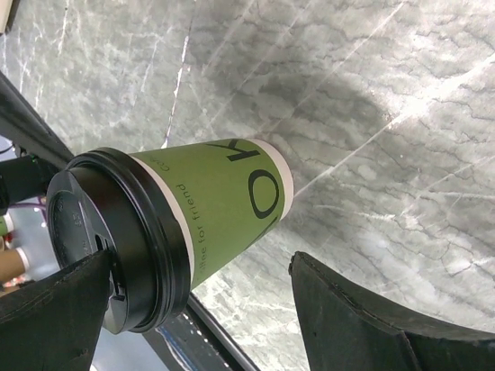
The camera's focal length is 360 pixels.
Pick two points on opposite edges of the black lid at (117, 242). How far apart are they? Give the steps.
True span ≈ 8.1 cm
Edges: (75, 157), (158, 324)
Span in pixels = √((158 − 75)² + (324 − 157)²) = 186 px
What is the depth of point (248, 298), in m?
0.289
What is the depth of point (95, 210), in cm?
13.3
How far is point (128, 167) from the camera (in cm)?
14.3
